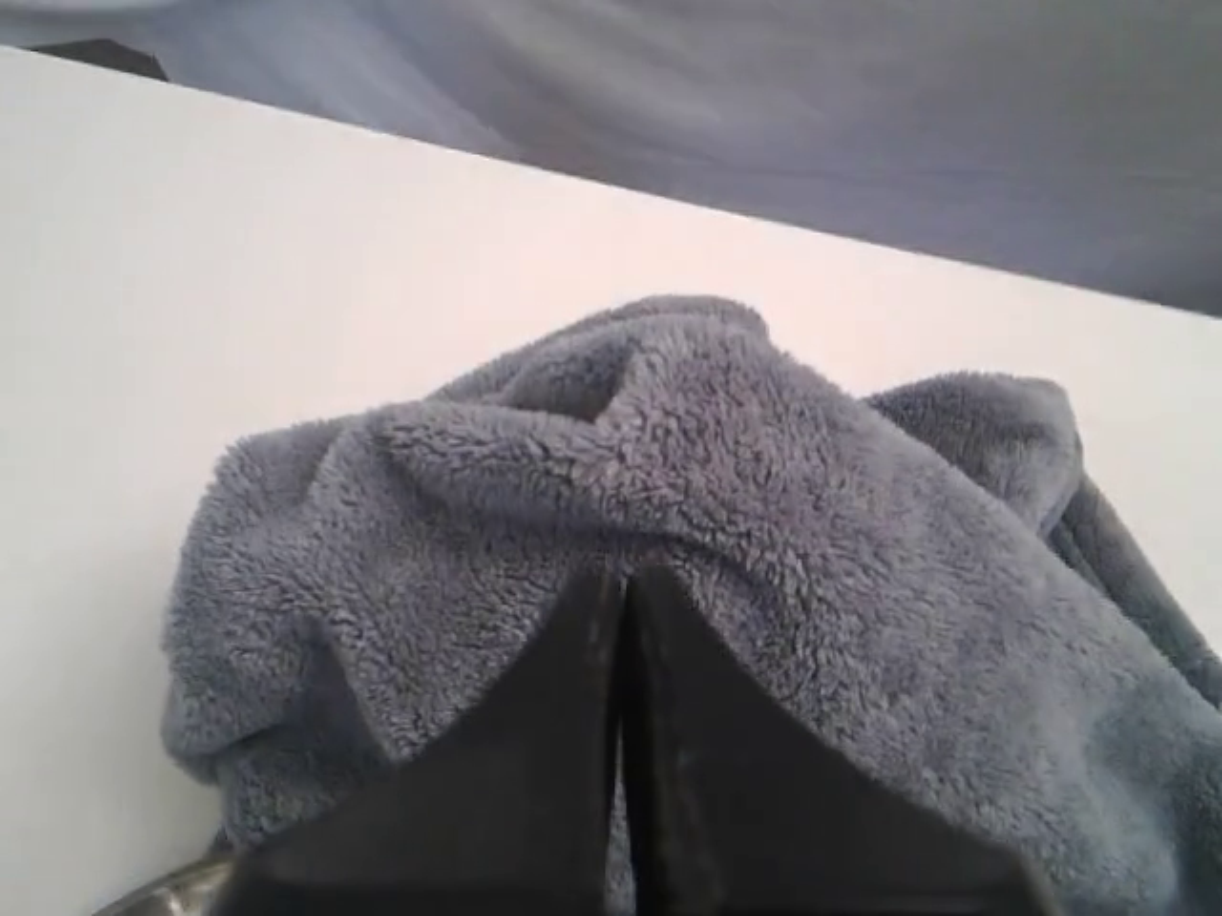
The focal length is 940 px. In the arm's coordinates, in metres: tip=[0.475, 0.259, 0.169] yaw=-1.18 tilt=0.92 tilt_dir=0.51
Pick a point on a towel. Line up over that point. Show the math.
Towel: at (909, 558)
Where the gripper would land: (692, 864)
Offset right in the picture ≈ 0.051 m
Offset up in the picture ≈ 0.043 m
Picture right, in the arm's axes = (cos(yaw), sin(yaw)) = (cos(-1.18), sin(-1.18)) = (0.381, -0.925)
Picture up, in the arm's axes = (-sin(yaw), cos(yaw)) = (0.925, 0.381)
Move = offset right × picture right + offset up × picture up = 0.051 × (0.381, -0.925) + 0.043 × (0.925, 0.381) = (0.059, -0.031) m
Target = tip + move = (0.475, 0.259) + (0.059, -0.031) = (0.534, 0.228) m
Distance to move = √(0.059² + (-0.031)²) = 0.067 m
Already lined up (within 0.02 m)? 0.067 ≥ 0.02, so no
